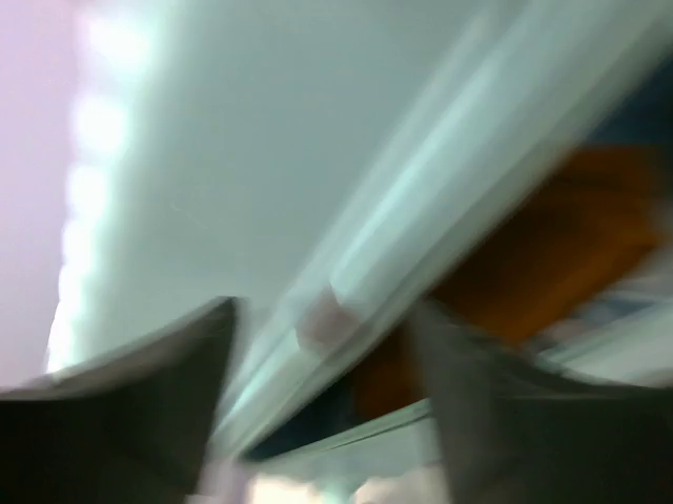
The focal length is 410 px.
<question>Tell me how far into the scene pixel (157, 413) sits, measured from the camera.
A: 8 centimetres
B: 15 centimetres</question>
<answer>A: 8 centimetres</answer>
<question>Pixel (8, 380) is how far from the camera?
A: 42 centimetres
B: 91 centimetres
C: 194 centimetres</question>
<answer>A: 42 centimetres</answer>
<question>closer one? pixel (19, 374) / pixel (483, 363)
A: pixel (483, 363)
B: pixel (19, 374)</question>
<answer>A: pixel (483, 363)</answer>
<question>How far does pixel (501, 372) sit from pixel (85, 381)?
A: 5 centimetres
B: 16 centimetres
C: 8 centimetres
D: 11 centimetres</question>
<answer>C: 8 centimetres</answer>
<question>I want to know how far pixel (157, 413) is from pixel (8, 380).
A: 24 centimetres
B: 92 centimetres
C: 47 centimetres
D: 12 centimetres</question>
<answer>C: 47 centimetres</answer>
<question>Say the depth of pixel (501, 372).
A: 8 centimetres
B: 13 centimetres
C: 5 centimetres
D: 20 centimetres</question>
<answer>A: 8 centimetres</answer>
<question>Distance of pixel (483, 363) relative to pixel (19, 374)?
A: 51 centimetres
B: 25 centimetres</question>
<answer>A: 51 centimetres</answer>
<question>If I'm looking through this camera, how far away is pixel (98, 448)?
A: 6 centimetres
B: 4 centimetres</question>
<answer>A: 6 centimetres</answer>
